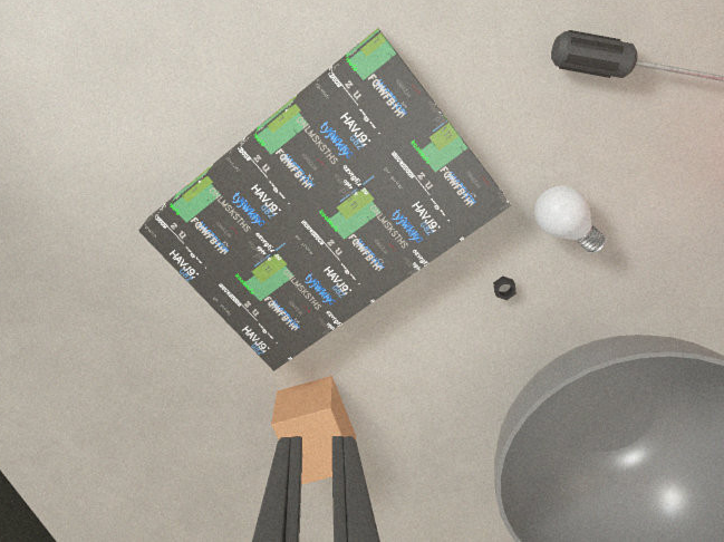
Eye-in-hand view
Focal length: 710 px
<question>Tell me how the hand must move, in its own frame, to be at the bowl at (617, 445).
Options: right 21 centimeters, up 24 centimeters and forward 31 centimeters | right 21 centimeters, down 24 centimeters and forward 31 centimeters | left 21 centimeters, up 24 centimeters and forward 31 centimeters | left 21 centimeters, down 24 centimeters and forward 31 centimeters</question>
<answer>right 21 centimeters, down 24 centimeters and forward 31 centimeters</answer>
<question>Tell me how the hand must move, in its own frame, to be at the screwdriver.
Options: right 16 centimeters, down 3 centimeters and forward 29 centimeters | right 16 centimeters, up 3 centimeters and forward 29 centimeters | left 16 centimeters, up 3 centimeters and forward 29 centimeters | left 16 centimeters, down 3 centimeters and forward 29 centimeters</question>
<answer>right 16 centimeters, up 3 centimeters and forward 29 centimeters</answer>
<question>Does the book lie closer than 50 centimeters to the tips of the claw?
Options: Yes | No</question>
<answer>Yes</answer>
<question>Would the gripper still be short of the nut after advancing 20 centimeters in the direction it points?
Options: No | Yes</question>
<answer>Yes</answer>
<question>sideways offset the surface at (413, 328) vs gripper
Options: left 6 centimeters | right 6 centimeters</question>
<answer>right 6 centimeters</answer>
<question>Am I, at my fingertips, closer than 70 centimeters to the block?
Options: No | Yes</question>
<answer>Yes</answer>
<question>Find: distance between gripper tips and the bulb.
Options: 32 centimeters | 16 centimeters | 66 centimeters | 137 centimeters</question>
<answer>32 centimeters</answer>
